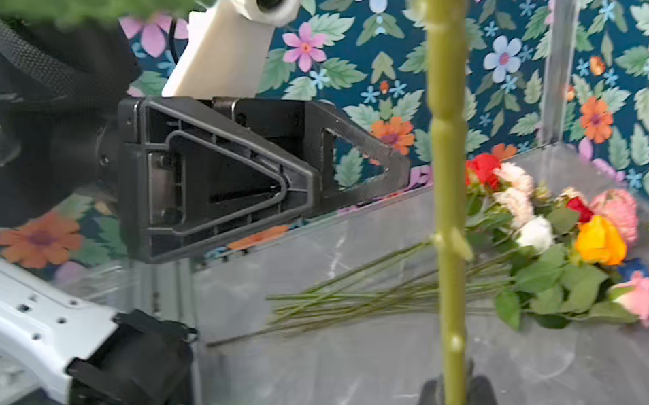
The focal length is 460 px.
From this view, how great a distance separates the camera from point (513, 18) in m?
0.784

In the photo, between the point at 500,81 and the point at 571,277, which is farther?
the point at 500,81

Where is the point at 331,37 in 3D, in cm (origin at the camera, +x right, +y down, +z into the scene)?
(1.5, -24.5, 72.3)

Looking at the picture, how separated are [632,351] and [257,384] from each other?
450mm

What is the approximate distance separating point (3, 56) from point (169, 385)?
0.309 m

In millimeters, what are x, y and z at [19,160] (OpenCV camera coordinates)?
(-163, -26, 313)

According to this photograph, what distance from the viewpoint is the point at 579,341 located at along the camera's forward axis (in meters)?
0.536

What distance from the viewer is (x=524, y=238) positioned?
0.598 metres

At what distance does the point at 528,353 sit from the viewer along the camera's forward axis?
541 millimetres

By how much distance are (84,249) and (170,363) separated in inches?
14.70

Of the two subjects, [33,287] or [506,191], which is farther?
[506,191]

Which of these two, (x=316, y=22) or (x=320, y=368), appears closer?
(x=320, y=368)

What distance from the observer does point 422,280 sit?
664 millimetres

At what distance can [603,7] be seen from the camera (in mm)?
700

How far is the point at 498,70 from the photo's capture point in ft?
2.738

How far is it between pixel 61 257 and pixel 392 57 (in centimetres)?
55.9

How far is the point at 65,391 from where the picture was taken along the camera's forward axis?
17.95 inches

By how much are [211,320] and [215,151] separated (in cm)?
50.2

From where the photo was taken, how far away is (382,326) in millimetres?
622

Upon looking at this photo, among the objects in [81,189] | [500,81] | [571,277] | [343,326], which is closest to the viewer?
[81,189]

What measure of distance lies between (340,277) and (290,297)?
0.071 metres

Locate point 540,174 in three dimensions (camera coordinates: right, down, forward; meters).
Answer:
(0.408, -0.046, 0.801)

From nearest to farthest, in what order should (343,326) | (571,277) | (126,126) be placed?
(126,126), (571,277), (343,326)
